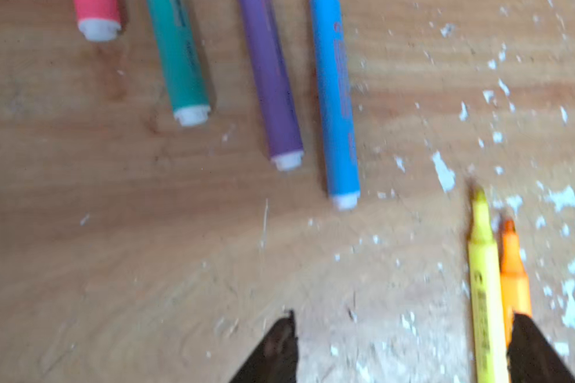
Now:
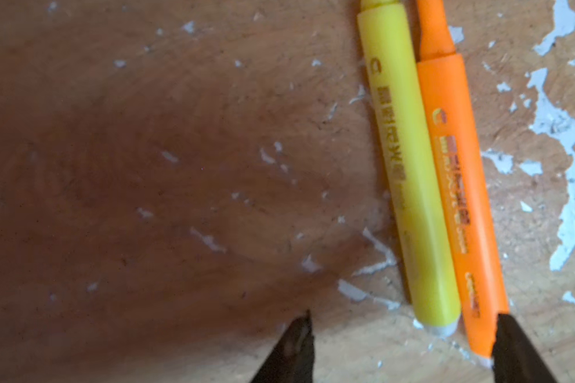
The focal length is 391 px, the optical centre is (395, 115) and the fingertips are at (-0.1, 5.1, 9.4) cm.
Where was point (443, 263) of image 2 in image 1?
out of view
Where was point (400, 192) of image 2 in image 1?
[485, 359]
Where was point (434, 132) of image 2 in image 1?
[506, 320]
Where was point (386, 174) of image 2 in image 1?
[474, 344]
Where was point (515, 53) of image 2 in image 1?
[556, 268]
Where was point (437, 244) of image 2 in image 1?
out of view
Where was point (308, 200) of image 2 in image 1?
[425, 353]
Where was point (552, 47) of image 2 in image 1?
out of view
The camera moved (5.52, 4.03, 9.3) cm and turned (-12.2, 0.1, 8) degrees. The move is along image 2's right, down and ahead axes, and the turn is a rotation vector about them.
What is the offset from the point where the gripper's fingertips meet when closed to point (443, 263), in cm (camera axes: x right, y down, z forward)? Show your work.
Match in image 1: out of view, so can't triangulate
Estimated depth: about 12.3 cm
Right of the camera: about 1.5 cm
Down from the camera: about 4.4 cm
Offset = (right, down, depth) - fingertips = (1.5, 4.4, 12.3) - (-0.1, 5.1, 9.4) = (1.6, -0.7, 2.9) cm
Between the fingers? no
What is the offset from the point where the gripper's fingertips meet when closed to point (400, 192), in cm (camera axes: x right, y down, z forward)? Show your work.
Match in image 1: (485, 359)
Lens distortion: small
With the camera's turn undone = (485, 359) rotated by (12.2, -0.1, -8) degrees = (500, 243)
Shift in x = 500 - 400 = 100 px
Pixels from centre = 500 - 395 = 105 px
Depth = (focal length * move right - pixels from centre * move ahead) / shift = (391 * 5.52 - 105 * 9.3) / 100 = (2158.32 - 976.5) / 100 = 1181.82 / 100 = 11.8 cm
Right of the camera = (x - centre x) * depth / focal length = (400 - 395) * 11.8 / 391 = 0.2 cm
Down from the camera = (y - centre y) * depth / focal length = (192 - 115) * 11.8 / 391 = 2.3 cm
Offset = (right, down, depth) - fingertips = (0.2, 2.3, 11.8) - (-0.1, 5.1, 9.4) = (0.3, -2.8, 2.4) cm
Between the fingers? no
